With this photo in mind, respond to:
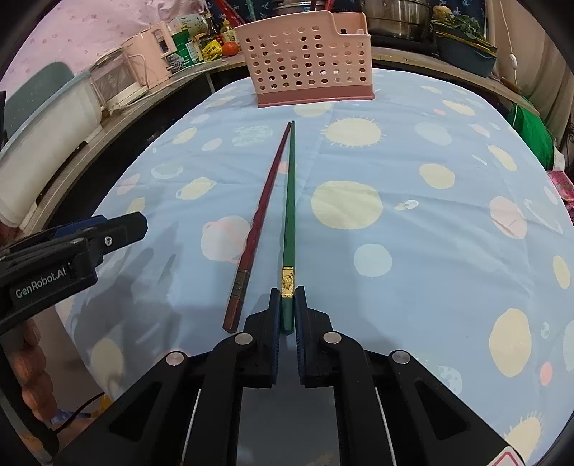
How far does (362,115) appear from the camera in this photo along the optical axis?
0.233 meters

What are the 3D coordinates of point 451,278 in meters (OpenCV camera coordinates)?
(0.104, 0.024, 0.112)

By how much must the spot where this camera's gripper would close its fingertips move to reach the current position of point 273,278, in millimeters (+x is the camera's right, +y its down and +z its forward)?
(-11, -13, 9)

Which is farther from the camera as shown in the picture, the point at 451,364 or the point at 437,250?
the point at 437,250

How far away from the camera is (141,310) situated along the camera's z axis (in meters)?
0.140

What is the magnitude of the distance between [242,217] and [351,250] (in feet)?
0.289

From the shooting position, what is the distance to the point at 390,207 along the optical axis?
152 mm

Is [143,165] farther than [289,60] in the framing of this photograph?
Yes

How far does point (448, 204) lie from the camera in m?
0.142

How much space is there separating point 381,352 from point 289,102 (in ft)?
1.098

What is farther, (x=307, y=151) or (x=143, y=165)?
(x=143, y=165)

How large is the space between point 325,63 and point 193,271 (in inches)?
12.04

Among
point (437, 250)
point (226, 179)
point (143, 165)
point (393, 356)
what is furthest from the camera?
point (143, 165)

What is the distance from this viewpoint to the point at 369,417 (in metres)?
0.042

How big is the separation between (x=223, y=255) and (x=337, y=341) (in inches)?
4.24

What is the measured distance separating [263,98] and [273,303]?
12.69 inches

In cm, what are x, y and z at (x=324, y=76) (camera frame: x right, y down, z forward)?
(5.1, -23.4, 25.1)

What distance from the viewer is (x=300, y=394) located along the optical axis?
9.6 cm

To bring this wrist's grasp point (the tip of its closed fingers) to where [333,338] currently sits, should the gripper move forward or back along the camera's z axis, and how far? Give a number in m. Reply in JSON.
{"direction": "back", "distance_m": 0.052}

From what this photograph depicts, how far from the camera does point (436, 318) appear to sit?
0.335 feet

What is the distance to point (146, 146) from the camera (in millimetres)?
522

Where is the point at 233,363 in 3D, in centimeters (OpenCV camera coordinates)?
(-1.8, 4.0, 6.4)

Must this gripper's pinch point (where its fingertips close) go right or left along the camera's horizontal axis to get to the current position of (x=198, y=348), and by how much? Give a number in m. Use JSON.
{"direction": "left", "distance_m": 0.057}

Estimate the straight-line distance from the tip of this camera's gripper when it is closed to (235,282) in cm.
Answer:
3.7

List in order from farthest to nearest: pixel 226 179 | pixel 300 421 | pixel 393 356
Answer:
pixel 226 179 > pixel 300 421 > pixel 393 356

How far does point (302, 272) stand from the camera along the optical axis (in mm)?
137

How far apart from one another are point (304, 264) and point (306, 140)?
0.483ft
